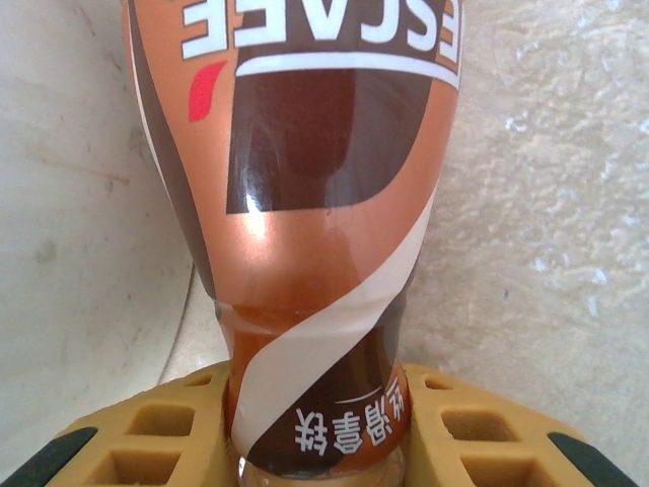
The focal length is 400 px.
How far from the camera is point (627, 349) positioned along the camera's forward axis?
3.21 inches

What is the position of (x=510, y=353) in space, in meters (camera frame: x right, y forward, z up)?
(0.042, 0.088, -0.025)

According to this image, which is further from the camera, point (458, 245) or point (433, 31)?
point (458, 245)

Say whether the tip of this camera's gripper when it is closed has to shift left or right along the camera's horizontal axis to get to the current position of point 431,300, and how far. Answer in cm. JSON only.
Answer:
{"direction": "right", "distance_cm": 2.5}

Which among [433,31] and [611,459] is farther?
[611,459]

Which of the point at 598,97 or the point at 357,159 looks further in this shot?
the point at 598,97

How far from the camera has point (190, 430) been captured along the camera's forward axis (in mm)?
63

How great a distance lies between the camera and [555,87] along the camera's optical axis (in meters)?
0.087

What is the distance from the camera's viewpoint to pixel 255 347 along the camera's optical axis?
61mm

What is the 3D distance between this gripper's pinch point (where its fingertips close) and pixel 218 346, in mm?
36

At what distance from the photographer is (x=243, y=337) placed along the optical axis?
0.061m

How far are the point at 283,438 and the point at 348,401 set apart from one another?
0.49 inches

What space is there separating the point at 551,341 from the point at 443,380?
27 mm

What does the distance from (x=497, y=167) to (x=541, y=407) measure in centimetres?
5.3

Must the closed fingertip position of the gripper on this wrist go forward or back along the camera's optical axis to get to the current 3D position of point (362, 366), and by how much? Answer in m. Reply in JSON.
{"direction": "back", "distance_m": 0.033}

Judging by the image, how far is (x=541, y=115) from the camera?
87mm

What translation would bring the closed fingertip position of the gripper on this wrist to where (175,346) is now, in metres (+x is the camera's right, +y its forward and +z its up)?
(-0.044, 0.024, 0.003)

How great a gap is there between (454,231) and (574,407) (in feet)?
0.146

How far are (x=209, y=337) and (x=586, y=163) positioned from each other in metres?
0.103

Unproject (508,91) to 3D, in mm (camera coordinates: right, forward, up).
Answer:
(42, 89, 34)

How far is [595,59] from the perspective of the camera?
0.085 meters

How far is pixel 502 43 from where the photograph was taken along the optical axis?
0.295 ft

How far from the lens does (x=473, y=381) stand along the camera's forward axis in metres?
0.090

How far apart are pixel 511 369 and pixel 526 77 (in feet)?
0.213

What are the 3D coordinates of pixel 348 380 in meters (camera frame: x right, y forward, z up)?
(0.004, 0.060, -0.021)
